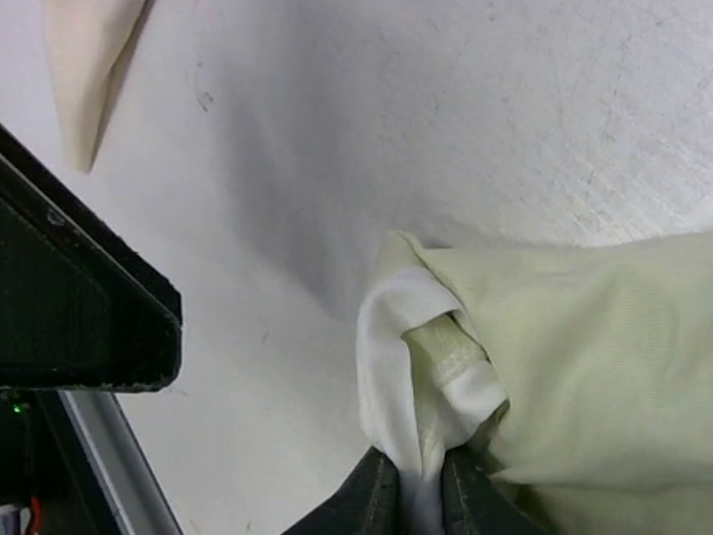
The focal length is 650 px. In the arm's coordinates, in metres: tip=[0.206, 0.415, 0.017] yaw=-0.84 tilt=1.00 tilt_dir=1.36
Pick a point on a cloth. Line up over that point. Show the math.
Cloth: at (710, 392)
Spot straight below the gripper: (444, 437)
Offset right in the picture ≈ 0.066 m
Offset up in the picture ≈ 0.020 m
Picture right, in the arm's axes = (cos(yaw), sin(yaw)) = (cos(-0.84), sin(-0.84)) = (0.667, -0.745)
Picture up, in the arm's axes = (-sin(yaw), cos(yaw)) = (0.745, 0.667)
Move = offset right × picture right + offset up × picture up = 0.066 × (0.667, -0.745) + 0.020 × (0.745, 0.667) = (0.059, -0.036) m
New position = tip + move = (0.206, 0.415) + (0.059, -0.036) = (0.265, 0.379) m
Length of the move = √(0.059² + (-0.036)²) = 0.069 m
Lined up before moving (within 0.02 m)? 0.069 ≥ 0.02, so no
